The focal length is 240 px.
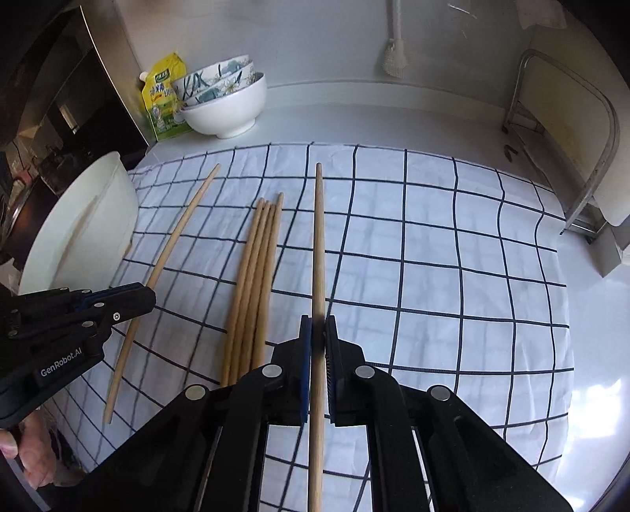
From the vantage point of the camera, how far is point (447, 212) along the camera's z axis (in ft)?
0.62

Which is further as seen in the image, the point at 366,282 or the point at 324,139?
the point at 324,139

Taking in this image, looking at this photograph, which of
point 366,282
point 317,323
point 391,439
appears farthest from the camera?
point 366,282

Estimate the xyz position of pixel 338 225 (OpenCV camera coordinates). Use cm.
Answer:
(1.8, -3.7, 20.0)

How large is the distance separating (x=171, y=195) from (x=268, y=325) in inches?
8.80

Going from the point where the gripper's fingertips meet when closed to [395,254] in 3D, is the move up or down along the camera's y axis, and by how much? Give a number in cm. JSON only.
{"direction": "up", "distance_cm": 4.8}

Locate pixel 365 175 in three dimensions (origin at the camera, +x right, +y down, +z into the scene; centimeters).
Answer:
(4.6, -8.6, 20.8)

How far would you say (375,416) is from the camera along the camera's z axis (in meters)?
0.06

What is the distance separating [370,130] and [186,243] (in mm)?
262

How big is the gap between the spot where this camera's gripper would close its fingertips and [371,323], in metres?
0.05

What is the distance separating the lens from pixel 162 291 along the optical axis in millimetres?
192

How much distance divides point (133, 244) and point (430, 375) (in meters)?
0.33

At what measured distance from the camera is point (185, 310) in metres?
0.18

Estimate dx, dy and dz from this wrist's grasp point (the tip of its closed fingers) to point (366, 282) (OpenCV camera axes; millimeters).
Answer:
(35, -27, 43)

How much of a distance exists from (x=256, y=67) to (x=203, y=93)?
5.36 inches

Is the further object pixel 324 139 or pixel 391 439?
pixel 324 139

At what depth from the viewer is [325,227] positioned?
0.659 ft

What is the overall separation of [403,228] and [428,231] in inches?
0.88

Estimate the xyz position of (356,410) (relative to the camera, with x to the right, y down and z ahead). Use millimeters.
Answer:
(13, 46, 68)

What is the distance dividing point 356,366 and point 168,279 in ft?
0.64

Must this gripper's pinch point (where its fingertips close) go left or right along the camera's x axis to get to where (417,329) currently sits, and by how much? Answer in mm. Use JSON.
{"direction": "right", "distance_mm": 67}

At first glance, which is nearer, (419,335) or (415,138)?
(419,335)

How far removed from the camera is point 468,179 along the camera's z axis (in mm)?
172

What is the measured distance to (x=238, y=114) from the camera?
26.5 centimetres

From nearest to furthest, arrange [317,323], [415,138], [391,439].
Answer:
1. [391,439]
2. [317,323]
3. [415,138]

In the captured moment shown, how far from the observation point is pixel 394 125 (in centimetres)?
27.7

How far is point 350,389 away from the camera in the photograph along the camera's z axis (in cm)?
7.6
